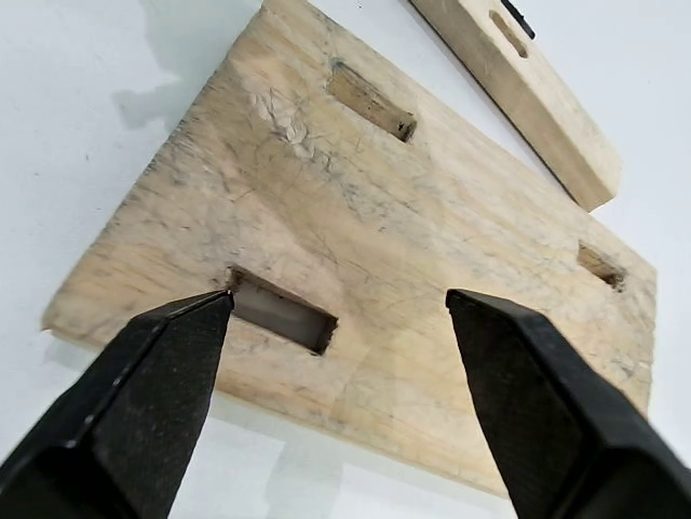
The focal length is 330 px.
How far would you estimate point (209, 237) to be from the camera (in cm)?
10.2

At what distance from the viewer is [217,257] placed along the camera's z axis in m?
0.101

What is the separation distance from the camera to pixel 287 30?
0.125 m

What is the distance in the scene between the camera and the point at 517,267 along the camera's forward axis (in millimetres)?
143

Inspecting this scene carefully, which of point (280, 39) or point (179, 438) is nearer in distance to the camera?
point (179, 438)

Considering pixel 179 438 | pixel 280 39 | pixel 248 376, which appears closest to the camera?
pixel 179 438

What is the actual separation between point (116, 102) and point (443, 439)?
165mm

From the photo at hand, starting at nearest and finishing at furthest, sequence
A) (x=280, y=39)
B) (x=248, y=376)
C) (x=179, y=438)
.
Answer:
(x=179, y=438)
(x=248, y=376)
(x=280, y=39)

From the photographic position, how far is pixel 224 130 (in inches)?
4.31

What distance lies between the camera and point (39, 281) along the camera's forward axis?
3.84 inches

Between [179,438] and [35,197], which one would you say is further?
[35,197]

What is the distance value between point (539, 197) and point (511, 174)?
0.019 metres

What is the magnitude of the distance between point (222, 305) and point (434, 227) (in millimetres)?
85

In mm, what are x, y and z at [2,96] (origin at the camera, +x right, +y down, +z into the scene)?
(-111, -60, 104)

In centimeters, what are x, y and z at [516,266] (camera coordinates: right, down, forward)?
(7.6, -0.6, 14.3)

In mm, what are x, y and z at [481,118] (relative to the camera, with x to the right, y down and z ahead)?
(82, -95, 193)

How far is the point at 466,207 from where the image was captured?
139mm

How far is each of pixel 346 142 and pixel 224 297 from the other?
74 mm

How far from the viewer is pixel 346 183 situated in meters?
0.120

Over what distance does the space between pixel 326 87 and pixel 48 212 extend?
104 millimetres

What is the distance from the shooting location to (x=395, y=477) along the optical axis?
0.128 m

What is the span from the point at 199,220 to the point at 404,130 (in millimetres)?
94
